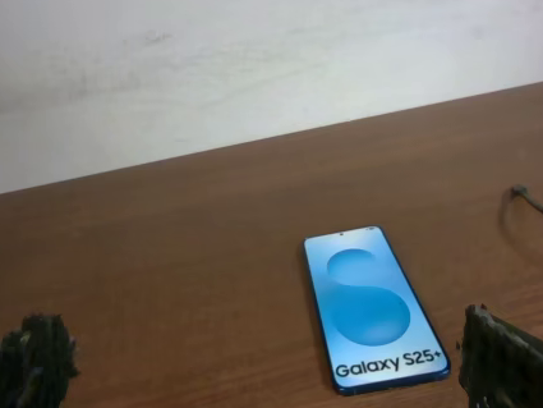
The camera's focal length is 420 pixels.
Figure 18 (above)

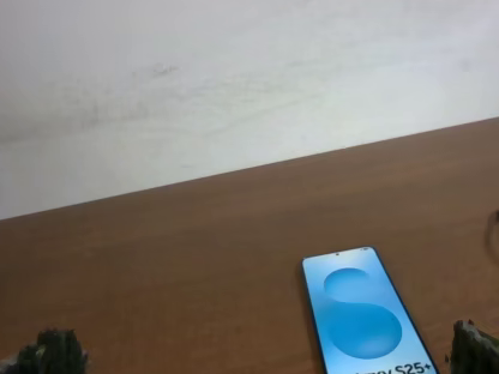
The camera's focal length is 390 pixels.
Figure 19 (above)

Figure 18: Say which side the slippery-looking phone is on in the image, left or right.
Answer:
right
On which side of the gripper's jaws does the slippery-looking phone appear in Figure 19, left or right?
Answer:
right
